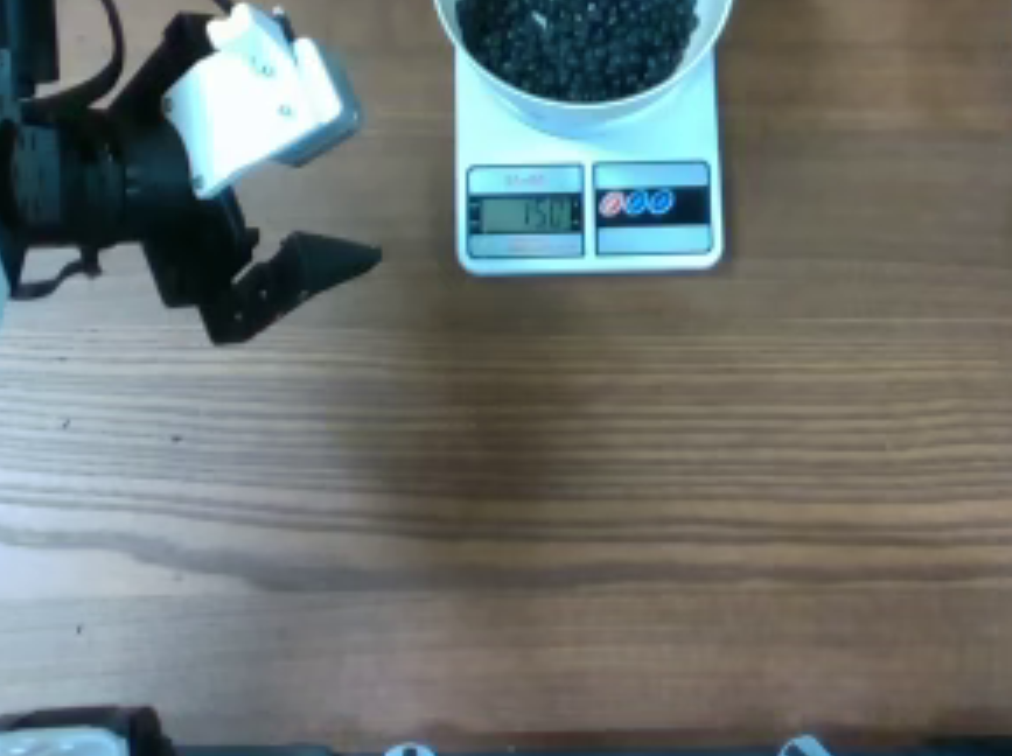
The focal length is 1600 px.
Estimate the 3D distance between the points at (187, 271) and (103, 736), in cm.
19.8
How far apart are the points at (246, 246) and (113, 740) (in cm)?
21.6
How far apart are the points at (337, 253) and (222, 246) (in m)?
0.06
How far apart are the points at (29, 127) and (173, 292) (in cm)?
14.6
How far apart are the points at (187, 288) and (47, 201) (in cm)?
11.6
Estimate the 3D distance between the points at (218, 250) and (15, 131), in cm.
13.5
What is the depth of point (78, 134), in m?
0.66
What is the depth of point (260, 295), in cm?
69.5
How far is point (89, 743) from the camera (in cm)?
65.8
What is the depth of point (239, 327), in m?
0.71
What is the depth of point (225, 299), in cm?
71.2
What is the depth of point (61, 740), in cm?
65.2
